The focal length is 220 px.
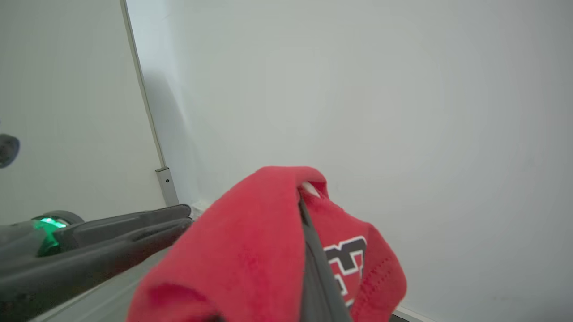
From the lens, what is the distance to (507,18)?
27.5cm

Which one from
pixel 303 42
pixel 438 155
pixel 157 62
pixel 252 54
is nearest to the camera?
pixel 438 155

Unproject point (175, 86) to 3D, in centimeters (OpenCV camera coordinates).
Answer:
(-39.1, -33.8, 78.7)

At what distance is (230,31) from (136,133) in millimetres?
377

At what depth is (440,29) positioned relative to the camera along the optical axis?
1.074ft

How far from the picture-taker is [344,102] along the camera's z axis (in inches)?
18.39

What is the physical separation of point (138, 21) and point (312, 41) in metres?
0.591

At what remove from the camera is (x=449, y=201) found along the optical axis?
409 millimetres

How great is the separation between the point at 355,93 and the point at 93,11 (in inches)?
23.37

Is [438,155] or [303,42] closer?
[438,155]

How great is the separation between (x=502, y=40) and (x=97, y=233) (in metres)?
0.510

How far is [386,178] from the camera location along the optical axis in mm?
471

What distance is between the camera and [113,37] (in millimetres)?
493

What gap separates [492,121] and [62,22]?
0.816 metres

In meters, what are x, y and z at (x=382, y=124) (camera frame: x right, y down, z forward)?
(0.200, -0.110, 0.435)

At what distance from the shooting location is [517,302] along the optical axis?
1.286 ft

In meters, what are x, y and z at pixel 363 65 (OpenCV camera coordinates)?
(0.156, -0.222, 0.416)

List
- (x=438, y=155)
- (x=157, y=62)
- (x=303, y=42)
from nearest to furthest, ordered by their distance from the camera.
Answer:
(x=438, y=155) → (x=303, y=42) → (x=157, y=62)

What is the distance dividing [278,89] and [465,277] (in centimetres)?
60.4

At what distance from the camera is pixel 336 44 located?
0.433 m

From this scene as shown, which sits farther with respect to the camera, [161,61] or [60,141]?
[161,61]

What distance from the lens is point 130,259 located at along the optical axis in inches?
3.82

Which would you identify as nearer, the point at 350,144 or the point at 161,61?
the point at 350,144
